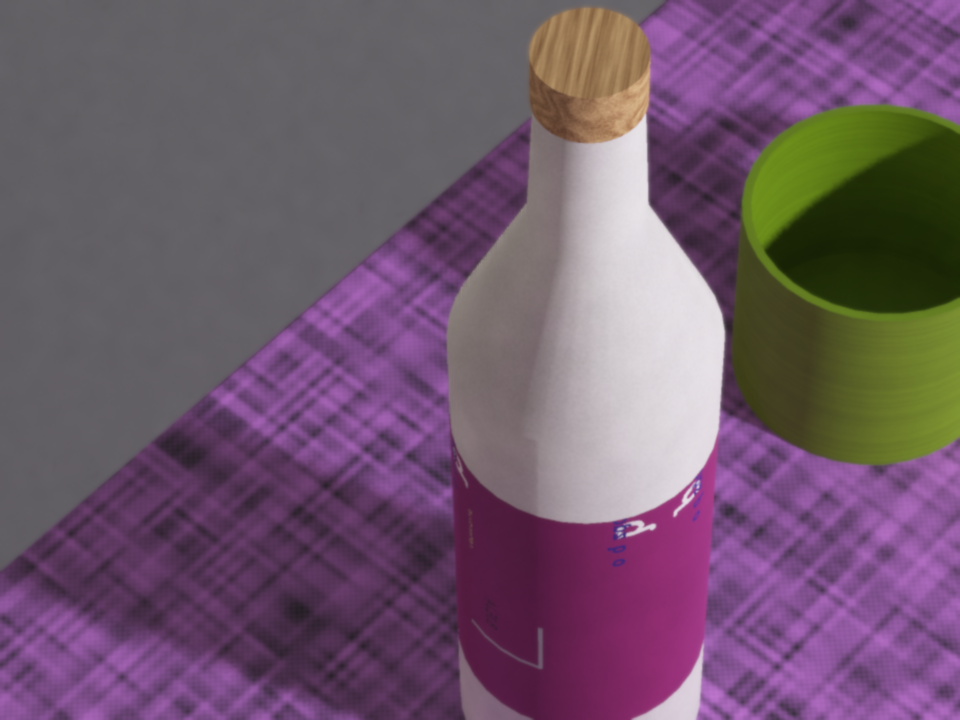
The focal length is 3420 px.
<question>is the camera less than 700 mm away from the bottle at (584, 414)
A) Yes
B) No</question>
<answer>B</answer>
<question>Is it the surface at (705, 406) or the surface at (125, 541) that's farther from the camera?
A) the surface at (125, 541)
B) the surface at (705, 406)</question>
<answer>A</answer>
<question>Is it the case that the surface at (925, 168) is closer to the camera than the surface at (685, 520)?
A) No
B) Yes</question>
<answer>A</answer>
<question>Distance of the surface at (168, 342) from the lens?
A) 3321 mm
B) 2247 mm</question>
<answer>B</answer>
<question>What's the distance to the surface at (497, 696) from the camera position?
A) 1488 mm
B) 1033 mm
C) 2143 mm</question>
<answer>B</answer>
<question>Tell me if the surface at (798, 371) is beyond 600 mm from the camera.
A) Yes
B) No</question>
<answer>A</answer>
